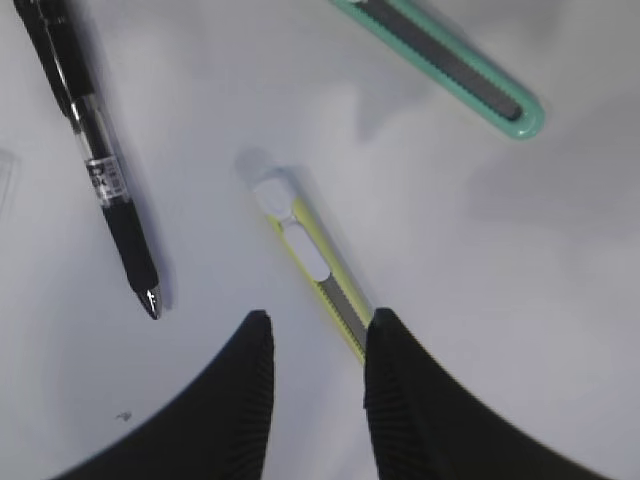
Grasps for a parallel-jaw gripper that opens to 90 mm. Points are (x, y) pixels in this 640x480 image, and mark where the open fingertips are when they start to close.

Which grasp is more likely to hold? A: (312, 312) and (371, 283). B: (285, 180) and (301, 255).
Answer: A

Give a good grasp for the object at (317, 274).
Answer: [[258, 270], [377, 236]]

